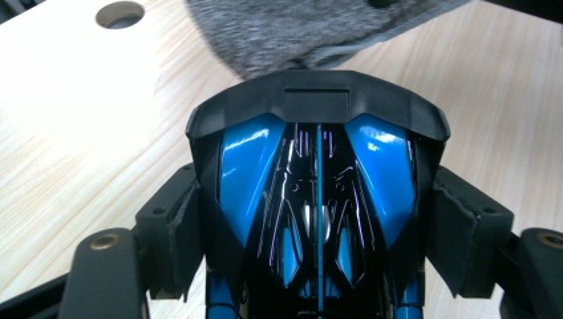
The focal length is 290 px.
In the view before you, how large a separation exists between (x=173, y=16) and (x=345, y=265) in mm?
323

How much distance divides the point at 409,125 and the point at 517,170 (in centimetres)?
21.7

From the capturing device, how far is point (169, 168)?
0.215 metres

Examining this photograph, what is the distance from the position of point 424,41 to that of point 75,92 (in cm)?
33.9

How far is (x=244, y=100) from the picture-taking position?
7.2cm

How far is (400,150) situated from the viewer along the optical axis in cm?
7.3

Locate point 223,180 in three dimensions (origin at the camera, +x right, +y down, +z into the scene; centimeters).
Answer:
(-1.5, 0.5, 7.3)

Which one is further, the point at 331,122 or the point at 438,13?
the point at 438,13

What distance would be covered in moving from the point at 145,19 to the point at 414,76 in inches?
11.05

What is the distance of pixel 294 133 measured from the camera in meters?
0.075

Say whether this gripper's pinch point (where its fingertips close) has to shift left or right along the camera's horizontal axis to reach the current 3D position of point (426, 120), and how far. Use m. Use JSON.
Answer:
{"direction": "right", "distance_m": 0.026}

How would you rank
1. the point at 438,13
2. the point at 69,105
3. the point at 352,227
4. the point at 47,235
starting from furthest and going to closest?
1. the point at 69,105
2. the point at 47,235
3. the point at 438,13
4. the point at 352,227

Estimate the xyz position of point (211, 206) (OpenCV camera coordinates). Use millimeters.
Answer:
(-18, 12, 74)

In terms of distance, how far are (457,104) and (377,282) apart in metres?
0.243

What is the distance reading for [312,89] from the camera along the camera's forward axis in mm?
73

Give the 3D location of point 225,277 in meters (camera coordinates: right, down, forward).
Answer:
(-0.015, 0.030, 0.074)

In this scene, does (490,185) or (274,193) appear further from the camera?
(490,185)

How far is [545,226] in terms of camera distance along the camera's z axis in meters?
0.201

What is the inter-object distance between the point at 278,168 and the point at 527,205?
0.228m

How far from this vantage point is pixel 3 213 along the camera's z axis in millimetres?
193

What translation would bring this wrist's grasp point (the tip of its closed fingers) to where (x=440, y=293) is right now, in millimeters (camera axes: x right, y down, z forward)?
(89, 75, 64)

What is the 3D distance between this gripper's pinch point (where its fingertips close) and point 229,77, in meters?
0.181

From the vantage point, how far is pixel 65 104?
242mm

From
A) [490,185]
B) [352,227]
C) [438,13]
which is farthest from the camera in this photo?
[490,185]

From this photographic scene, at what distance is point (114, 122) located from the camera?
23.4cm

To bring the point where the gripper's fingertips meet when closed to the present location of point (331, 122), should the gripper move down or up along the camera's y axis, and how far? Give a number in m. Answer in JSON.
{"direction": "up", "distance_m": 0.017}

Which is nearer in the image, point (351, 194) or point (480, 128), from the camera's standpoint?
point (351, 194)
